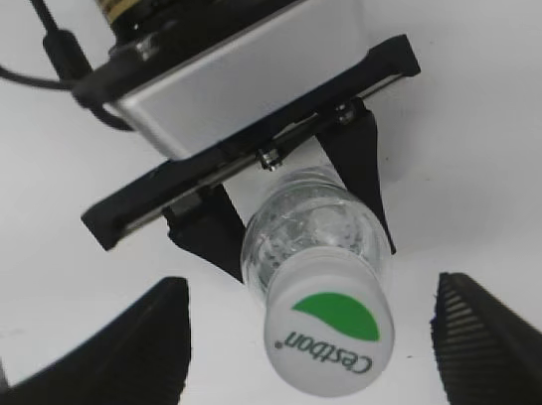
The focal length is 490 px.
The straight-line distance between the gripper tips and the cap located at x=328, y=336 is 1.4 cm.
